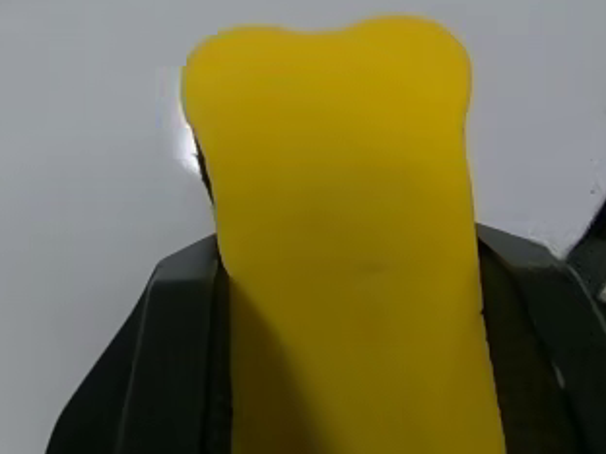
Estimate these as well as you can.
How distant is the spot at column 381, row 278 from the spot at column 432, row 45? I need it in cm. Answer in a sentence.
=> The spot at column 432, row 45 and the spot at column 381, row 278 are 3.2cm apart.
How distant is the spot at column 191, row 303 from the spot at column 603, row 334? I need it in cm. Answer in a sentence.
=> The spot at column 603, row 334 and the spot at column 191, row 303 are 4.0cm apart.
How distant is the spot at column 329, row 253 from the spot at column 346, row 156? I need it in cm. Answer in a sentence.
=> The spot at column 346, row 156 and the spot at column 329, row 253 are 1.2cm apart.
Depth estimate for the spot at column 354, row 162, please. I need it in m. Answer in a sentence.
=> The spot at column 354, row 162 sits 0.090m from the camera.
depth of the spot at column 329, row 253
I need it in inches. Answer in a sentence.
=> Along the camera's viewing axis, the spot at column 329, row 253 is 3.4in out.
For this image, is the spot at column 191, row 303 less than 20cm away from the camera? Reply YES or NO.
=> YES.
